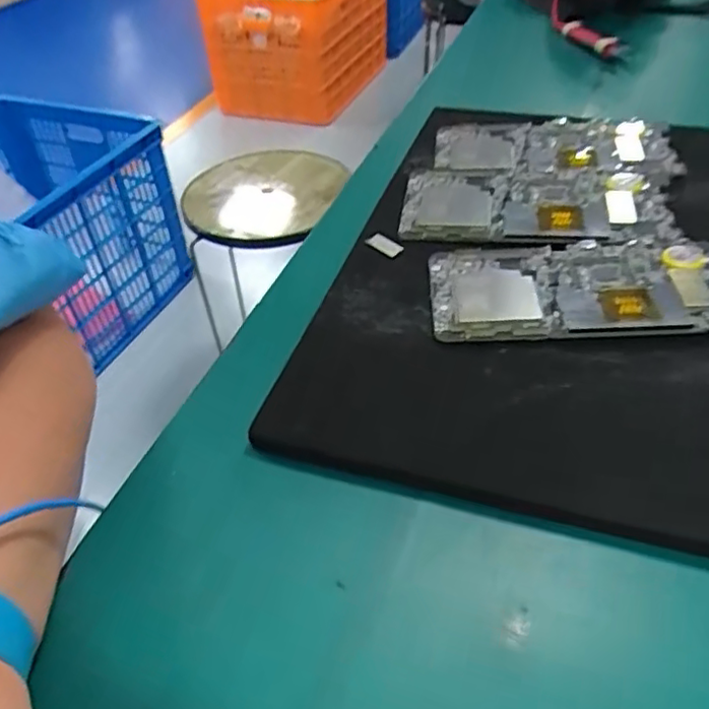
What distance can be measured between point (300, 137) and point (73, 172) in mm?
1203

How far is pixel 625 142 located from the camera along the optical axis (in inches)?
16.73

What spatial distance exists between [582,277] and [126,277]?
54.18 inches

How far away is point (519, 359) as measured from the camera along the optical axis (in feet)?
0.973

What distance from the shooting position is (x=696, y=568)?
0.764ft

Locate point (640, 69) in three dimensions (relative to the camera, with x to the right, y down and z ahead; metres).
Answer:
(0.247, -0.246, 0.549)

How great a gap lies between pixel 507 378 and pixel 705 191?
0.203 metres

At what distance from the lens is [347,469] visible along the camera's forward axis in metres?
0.267

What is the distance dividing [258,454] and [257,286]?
1.058 metres

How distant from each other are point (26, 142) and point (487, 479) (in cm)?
163.5

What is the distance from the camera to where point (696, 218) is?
0.376m

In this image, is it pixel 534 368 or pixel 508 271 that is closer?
pixel 534 368

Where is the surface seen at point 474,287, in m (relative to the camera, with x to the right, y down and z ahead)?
(0.062, -0.034, 0.327)

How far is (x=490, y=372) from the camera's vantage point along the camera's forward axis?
0.967ft

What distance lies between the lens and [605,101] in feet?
2.022

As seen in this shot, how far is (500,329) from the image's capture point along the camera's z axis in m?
0.306

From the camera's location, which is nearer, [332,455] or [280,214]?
[332,455]

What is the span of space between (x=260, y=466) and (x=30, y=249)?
142 millimetres

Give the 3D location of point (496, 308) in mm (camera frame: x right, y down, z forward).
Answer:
(70, -23, 312)

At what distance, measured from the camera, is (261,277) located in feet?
4.225

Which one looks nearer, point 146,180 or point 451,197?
point 451,197

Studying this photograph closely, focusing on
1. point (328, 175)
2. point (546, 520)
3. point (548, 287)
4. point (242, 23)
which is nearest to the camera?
point (546, 520)

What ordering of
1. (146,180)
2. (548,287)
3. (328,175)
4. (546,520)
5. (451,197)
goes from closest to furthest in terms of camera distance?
(546,520), (548,287), (451,197), (328,175), (146,180)
